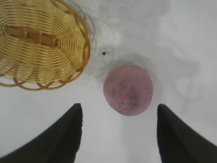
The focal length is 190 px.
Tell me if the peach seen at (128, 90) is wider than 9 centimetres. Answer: No.
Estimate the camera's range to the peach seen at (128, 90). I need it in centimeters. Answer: About 22.6 centimetres.
